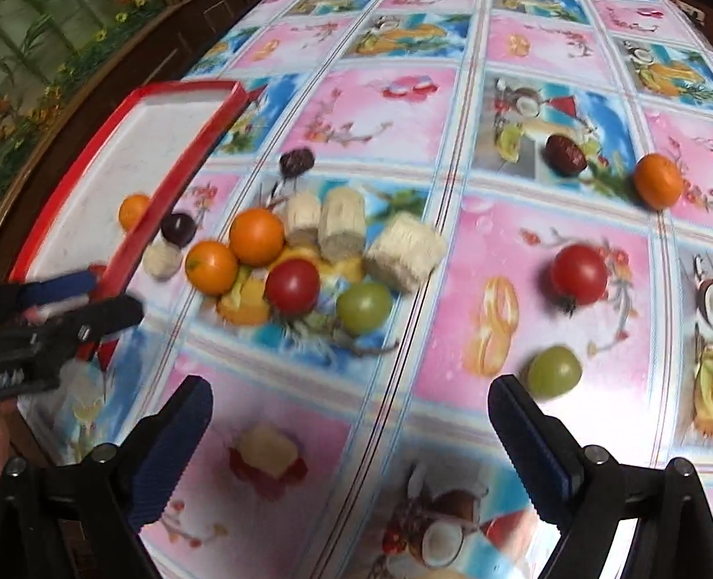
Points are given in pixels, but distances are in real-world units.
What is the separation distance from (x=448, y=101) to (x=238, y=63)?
27.9 cm

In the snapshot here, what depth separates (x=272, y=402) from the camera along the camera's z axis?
0.18 m

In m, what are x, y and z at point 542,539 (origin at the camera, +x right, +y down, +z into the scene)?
(0.086, 0.115, 0.117)

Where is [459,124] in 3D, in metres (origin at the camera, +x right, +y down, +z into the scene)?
(0.075, -0.118, 0.229)

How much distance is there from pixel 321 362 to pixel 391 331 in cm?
4.0

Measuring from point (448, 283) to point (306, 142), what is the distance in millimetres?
160

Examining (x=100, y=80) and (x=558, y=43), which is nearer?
(x=558, y=43)

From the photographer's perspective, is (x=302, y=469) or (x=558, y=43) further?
(x=558, y=43)

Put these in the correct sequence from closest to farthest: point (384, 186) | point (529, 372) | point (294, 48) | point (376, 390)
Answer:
1. point (529, 372)
2. point (376, 390)
3. point (384, 186)
4. point (294, 48)

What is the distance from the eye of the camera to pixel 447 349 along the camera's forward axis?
0.556ft

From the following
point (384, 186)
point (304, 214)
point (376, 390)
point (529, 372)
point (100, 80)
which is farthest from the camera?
point (100, 80)

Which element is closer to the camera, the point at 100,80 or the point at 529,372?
the point at 529,372

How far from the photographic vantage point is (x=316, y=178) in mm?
239

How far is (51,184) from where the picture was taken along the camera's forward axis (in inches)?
27.33

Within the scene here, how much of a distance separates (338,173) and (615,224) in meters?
0.18

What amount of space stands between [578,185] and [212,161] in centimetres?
28.9

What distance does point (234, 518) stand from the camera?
0.15 meters

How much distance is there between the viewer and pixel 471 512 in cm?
13.3

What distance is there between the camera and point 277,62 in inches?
13.27

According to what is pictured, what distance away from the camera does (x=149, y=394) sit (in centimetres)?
20.0

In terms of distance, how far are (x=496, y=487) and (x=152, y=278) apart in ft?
0.86

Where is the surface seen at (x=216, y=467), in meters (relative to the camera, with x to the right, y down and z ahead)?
(-0.077, 0.100, 0.169)

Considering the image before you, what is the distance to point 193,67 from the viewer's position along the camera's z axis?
0.38 m
